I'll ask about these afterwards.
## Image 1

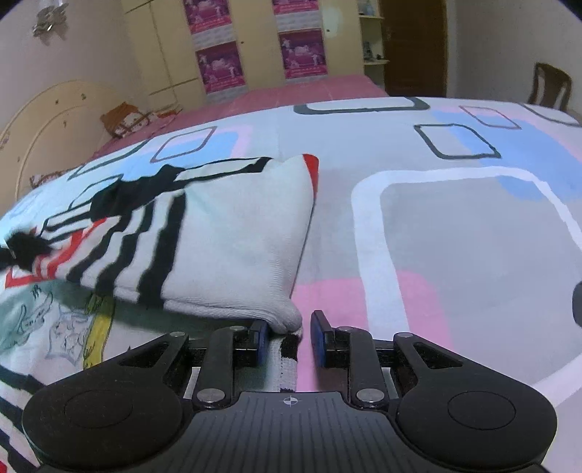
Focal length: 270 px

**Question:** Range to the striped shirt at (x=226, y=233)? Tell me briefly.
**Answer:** About 8.2 inches.

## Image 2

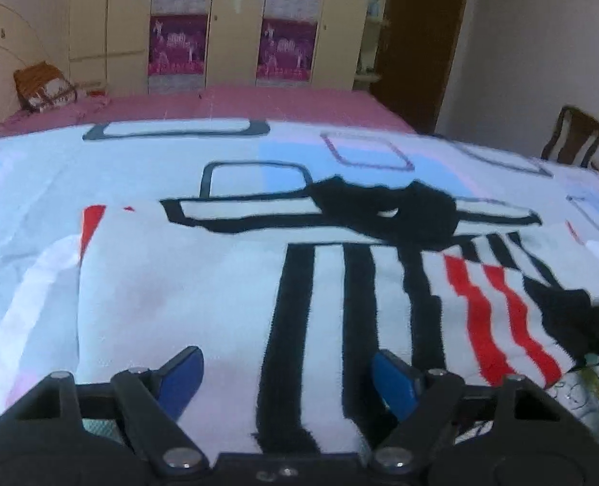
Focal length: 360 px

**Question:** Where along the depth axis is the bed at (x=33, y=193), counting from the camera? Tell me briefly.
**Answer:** Maybe 10.7 inches.

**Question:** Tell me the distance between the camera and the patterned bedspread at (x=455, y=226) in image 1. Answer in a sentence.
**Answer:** It's about 7.9 inches away.

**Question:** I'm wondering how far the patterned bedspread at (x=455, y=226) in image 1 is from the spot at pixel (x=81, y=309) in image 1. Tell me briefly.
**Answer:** Approximately 13.5 inches.

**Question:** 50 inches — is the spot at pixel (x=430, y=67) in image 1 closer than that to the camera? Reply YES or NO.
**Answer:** NO

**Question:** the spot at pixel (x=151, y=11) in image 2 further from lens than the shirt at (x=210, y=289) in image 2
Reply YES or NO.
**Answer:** YES

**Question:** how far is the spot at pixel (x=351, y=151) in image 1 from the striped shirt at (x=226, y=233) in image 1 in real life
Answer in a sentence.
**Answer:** I'd say 7.6 inches.

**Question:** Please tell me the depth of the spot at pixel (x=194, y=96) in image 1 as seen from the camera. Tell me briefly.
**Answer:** About 84.6 inches.

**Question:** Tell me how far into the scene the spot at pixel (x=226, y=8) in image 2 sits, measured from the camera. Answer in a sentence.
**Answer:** The depth is 78.6 inches.

